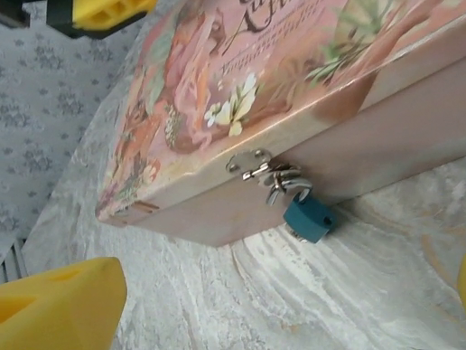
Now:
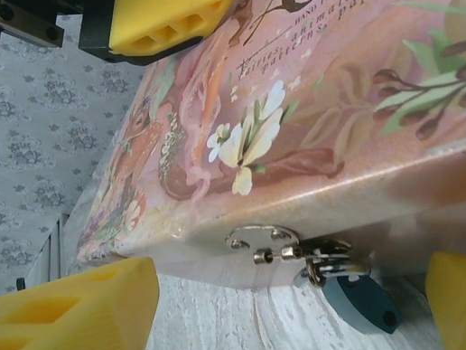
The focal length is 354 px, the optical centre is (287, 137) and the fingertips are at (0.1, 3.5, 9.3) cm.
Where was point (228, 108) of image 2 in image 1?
[217, 94]
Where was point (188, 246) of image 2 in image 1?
[200, 178]
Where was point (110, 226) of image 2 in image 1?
[128, 188]
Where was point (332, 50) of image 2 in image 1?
[282, 53]
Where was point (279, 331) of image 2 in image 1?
[254, 265]
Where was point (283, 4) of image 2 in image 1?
[248, 28]
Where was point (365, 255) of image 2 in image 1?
[308, 172]
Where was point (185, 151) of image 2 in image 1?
[187, 125]
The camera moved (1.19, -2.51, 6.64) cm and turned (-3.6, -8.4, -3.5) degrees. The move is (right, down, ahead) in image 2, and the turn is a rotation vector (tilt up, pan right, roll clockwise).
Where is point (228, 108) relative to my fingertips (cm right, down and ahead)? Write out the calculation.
Same point in image 1: (217, 94)
Lens distortion: small
Corrected for the turn = (217, 94) rotated by (3.6, 8.4, 3.5) degrees = (273, 70)
Disparity in x = 273 - 228 = 45 px
Pixels from centre = 273 - 287 = -14 px
Depth = (focal length * move right - pixels from centre * move ahead) / disparity = (354 * 1.19 - (-14) * 6.64) / 45 = (421.26 - (-92.96)) / 45 = 514.22 / 45 = 11.4 cm
Right of the camera = (x - centre x) * depth / focal length = (228 - 287) * 11.4 / 354 = -1.9 cm
Down from the camera = (y - centre y) * depth / focal length = (108 - 137) * 11.4 / 354 = -0.9 cm
Offset = (right, down, depth) - fingertips = (-1.9, -0.9, 11.4) - (0.1, 3.5, 9.3) = (-2.0, -4.4, 2.1) cm
Between the fingers? no
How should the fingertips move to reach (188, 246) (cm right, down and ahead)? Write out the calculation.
Same point in image 1: (200, 178)
Lens distortion: small
Corrected for the turn = (200, 178) rotated by (3.6, 8.4, 3.5) degrees = (252, 151)
Disparity in y = 151 - 246 = -95 px
Pixels from centre = 151 - 137 = 14 px
Depth = (focal length * move down - pixels from centre * move ahead) / disparity = (354 * (-2.51) - 14 * 6.64) / (-95) = (-888.54 - 92.96) / (-95) = -981.5 / (-95) = 10.3 cm
Right of the camera = (x - centre x) * depth / focal length = (188 - 287) * 10.3 / 354 = -2.9 cm
Down from the camera = (y - centre y) * depth / focal length = (246 - 137) * 10.3 / 354 = 3.2 cm
Offset = (right, down, depth) - fingertips = (-2.9, 3.2, 10.3) - (0.1, 3.5, 9.3) = (-3.0, -0.3, 1.0) cm
Between the fingers? maybe
